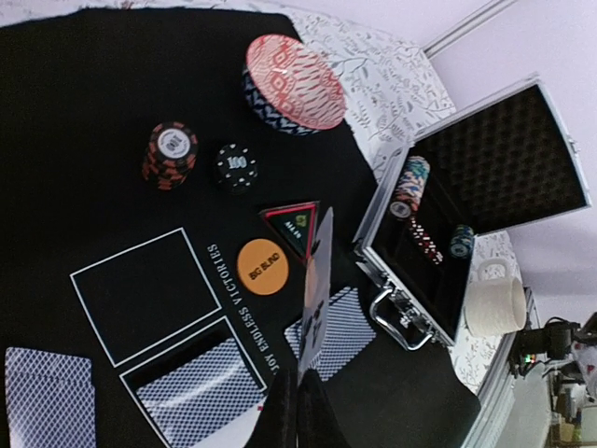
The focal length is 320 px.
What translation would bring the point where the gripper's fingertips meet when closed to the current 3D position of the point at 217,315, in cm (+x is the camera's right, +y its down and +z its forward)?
(-6.1, 2.2, 14.1)

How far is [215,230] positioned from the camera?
25.4cm

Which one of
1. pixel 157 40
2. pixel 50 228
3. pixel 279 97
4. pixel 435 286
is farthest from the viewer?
pixel 435 286

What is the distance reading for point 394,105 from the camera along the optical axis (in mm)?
501

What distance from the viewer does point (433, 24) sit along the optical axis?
0.631m

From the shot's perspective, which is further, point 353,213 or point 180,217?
point 353,213

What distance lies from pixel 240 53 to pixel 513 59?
0.706 metres

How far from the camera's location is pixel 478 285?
0.461m

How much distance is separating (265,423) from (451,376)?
43.9cm

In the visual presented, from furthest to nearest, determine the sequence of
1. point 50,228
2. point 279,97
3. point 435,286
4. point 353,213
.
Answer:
point 435,286, point 353,213, point 279,97, point 50,228

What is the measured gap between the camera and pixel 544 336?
20.93 inches

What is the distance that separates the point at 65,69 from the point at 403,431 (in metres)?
0.513

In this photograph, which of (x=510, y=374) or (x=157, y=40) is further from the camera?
(x=510, y=374)

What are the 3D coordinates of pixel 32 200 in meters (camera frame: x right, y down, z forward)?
(-0.187, -0.014, 0.172)

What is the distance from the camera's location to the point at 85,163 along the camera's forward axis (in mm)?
203

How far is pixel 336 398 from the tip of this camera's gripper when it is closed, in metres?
0.216

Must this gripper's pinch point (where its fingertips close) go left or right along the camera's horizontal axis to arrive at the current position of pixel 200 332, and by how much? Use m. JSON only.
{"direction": "left", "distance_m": 0.072}

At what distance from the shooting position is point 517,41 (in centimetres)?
57.7

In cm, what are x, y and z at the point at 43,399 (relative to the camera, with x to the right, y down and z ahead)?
(-16.1, 11.4, 13.6)

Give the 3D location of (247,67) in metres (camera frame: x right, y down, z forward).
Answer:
(-0.042, -0.132, 0.253)

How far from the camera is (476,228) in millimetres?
466

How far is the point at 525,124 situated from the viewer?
0.314 metres

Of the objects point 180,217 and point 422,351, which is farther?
point 422,351

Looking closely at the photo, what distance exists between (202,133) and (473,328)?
479 mm

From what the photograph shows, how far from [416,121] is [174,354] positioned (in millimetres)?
530

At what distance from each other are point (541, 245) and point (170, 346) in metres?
0.909

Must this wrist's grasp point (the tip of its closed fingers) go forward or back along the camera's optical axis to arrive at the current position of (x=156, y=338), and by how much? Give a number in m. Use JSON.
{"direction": "forward", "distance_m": 0.108}
